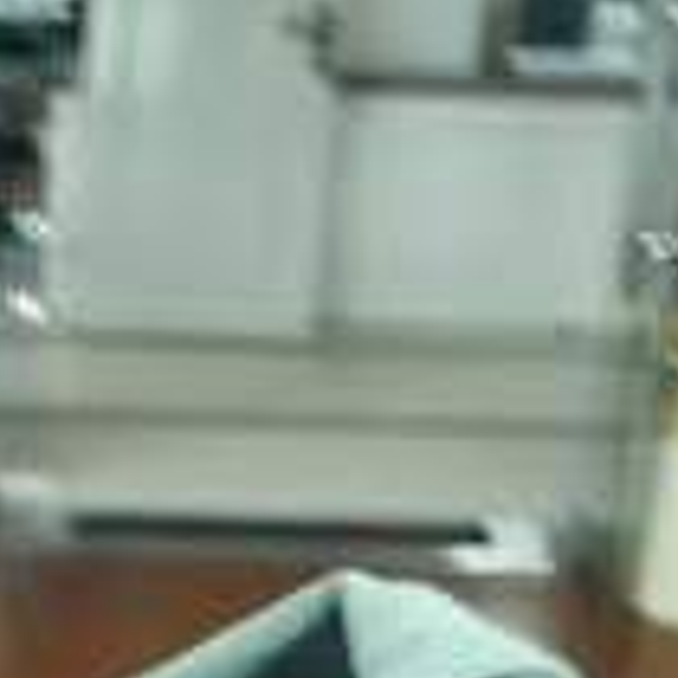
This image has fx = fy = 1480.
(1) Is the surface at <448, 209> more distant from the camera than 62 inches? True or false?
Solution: true
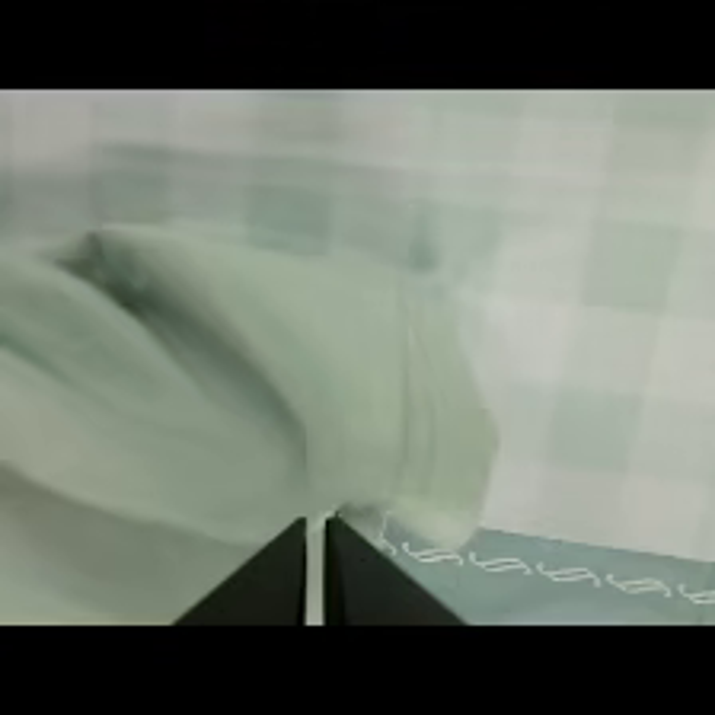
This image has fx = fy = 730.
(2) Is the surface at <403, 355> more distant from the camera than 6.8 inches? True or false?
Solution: true
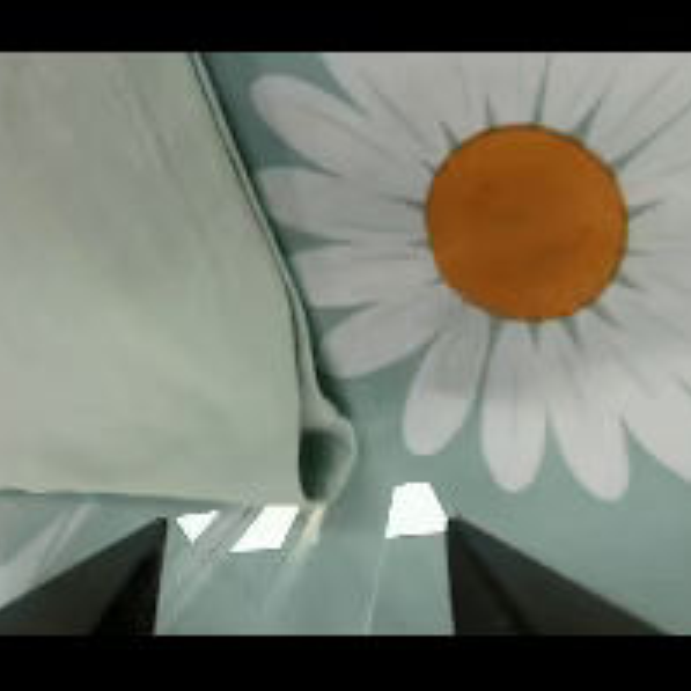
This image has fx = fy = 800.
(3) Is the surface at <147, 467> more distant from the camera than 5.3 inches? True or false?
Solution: true
